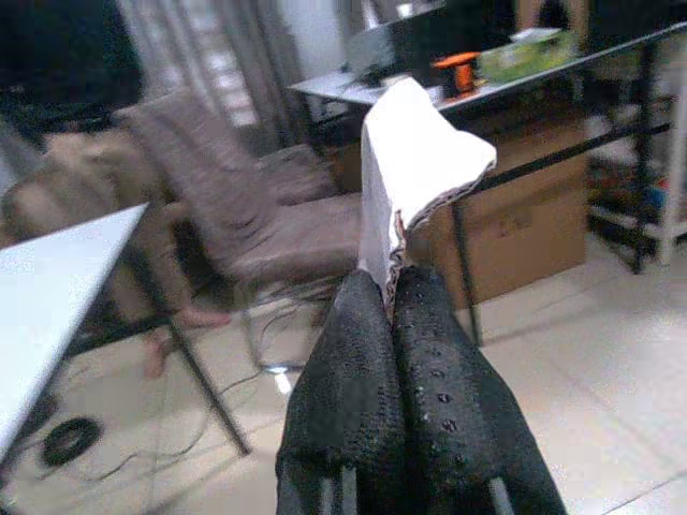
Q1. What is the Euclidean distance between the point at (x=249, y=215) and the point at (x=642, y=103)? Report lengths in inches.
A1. approx 41.9 inches

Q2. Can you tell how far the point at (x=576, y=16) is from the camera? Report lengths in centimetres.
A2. Its depth is about 97.3 centimetres.

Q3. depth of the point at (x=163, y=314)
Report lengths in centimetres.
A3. About 89.9 centimetres.

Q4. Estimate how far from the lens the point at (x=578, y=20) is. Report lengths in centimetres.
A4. I'd estimate 97.4 centimetres.

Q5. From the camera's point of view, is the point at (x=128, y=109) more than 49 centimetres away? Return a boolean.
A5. True

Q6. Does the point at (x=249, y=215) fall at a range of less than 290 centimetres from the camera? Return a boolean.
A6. True

